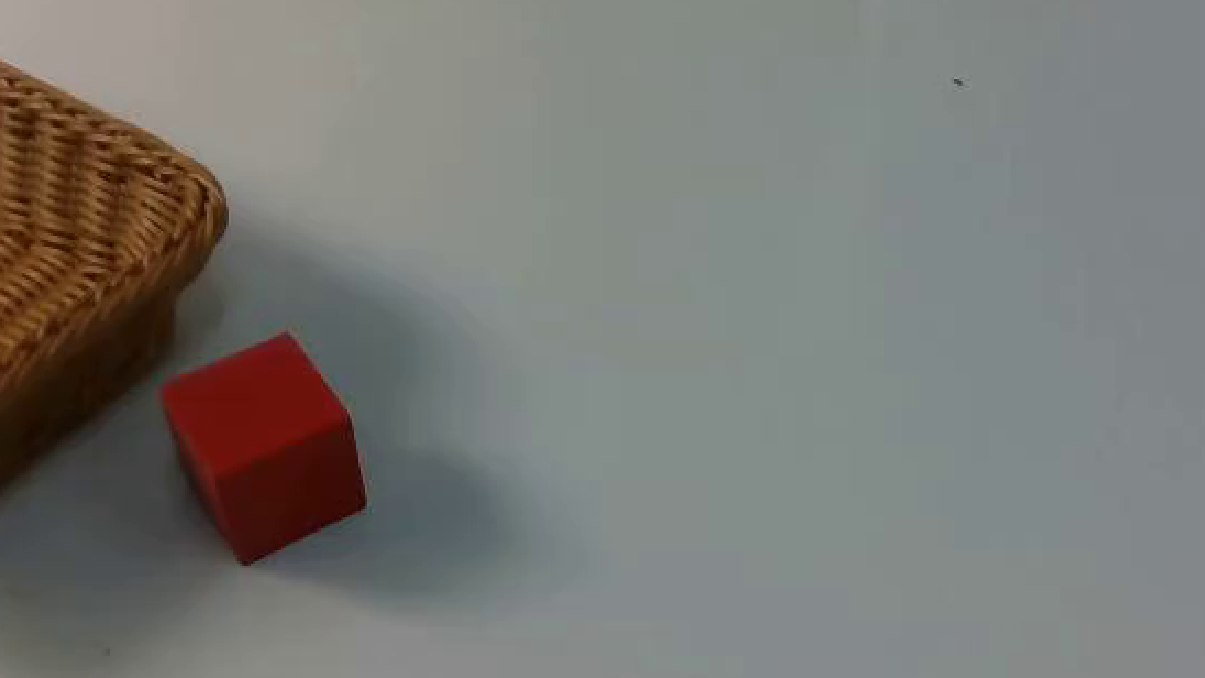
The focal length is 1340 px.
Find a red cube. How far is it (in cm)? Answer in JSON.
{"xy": [264, 443], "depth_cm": 43.9}
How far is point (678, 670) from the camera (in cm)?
44.3
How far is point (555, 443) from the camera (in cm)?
50.9
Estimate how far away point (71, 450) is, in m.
0.504
